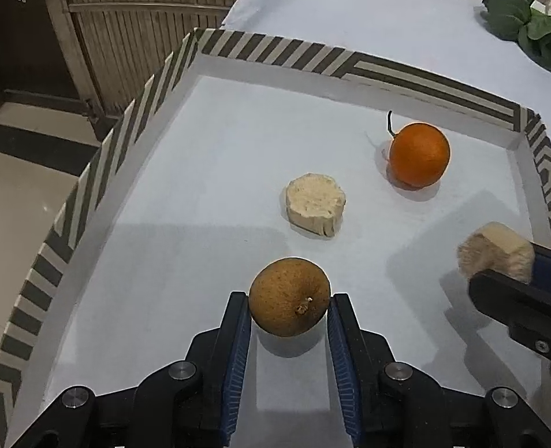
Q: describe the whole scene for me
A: Black gripper fingers are around a shiny brown round item above a white tray. A pale chunk and a small orange fruit with a stem sit further back, and another pale chunk is next to a black part at the right edge. Behind the tray there's a white surface with green leaves in the top right corner.
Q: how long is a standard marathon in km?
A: About 42.2 km
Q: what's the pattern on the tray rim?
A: Dark and light slanted stripes
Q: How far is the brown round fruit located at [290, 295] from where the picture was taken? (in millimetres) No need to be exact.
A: 108 mm.
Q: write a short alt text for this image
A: A black gripper holds a round brown item over a white tray with an orange fruit and pale chunks.
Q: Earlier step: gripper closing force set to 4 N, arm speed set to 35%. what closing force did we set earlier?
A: The closing force was set to 4 N.
